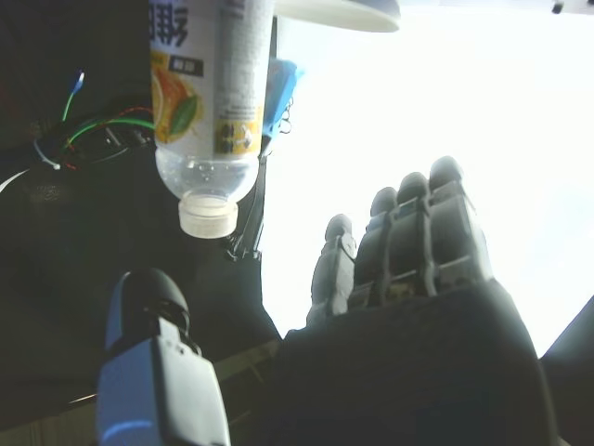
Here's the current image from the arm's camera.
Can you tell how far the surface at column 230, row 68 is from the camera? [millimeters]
Maybe 137 mm.
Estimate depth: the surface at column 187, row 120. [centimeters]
14.4 cm from the camera.
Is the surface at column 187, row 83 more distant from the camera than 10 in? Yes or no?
No.
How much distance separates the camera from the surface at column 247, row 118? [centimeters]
15.5 cm or so.
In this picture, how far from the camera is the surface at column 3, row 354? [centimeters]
That's 60.6 cm.
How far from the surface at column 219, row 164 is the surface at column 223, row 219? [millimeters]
Around 42 mm.
